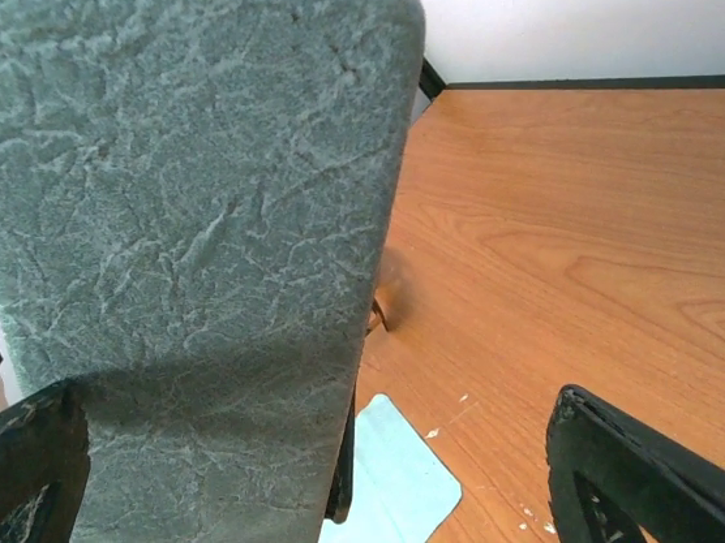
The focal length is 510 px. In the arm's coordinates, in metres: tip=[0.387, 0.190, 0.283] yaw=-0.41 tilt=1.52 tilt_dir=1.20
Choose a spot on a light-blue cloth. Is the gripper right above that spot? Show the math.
Light-blue cloth: at (407, 491)
Where the gripper would land: (315, 401)
Offset right in the picture: about -0.134 m, after correcting for the viewing angle (in raw pixels, the point is right of the landing spot)
Offset up in the picture: about 0.163 m, after correcting for the viewing angle (in raw pixels, the point is below the landing spot)
Picture right, in the arm's axes = (cos(yaw), sin(yaw)) = (cos(-0.41), sin(-0.41)) = (0.917, -0.399)
Picture up, in the arm's axes = (-sin(yaw), cos(yaw)) = (0.399, 0.917)
Move = offset right * picture right + offset up * picture up = -0.134 * (0.917, -0.399) + 0.163 * (0.399, 0.917) = (-0.058, 0.203) m
New position = tip + move = (0.387, 0.190) + (-0.058, 0.203) = (0.329, 0.393) m
Length of the move = sqrt((-0.058)^2 + 0.203^2) = 0.211 m
Lined up (within 0.02 m)? 0.211 >= 0.02, so no
